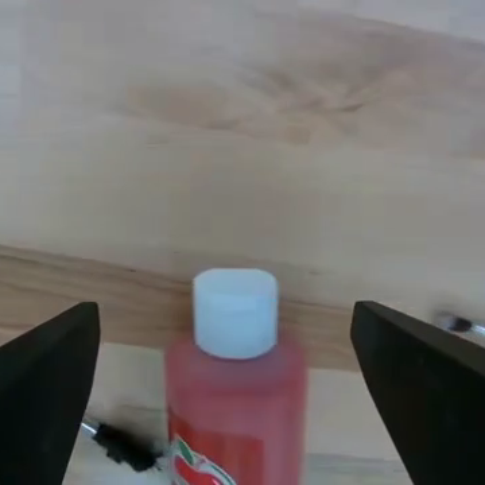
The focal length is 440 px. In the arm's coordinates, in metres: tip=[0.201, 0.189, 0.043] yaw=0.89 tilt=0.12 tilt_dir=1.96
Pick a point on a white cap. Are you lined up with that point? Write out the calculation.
White cap: at (233, 310)
Spot straight below the gripper: (220, 287)
Offset right in the image: about 0.004 m
Offset up in the image: about -0.006 m
Image right, in the arm's axes = (cos(yaw), sin(yaw)) = (cos(0.89), sin(0.89)) = (0.629, 0.777)
Image up, in the arm's axes = (-sin(yaw), cos(yaw)) = (-0.777, 0.629)
Move = offset right * image right + offset up * image up = 0.004 * (0.629, 0.777) + (-0.006) * (-0.777, 0.629) = (0.007, -0.001) m
Goal = tip + move = (0.201, 0.189) + (0.007, -0.001) = (0.208, 0.188) m
Distance to move = sqrt(0.007^2 + (-0.001)^2) = 0.007 m
Lined up (within 0.02 m)? 0.007 < 0.02, so yes
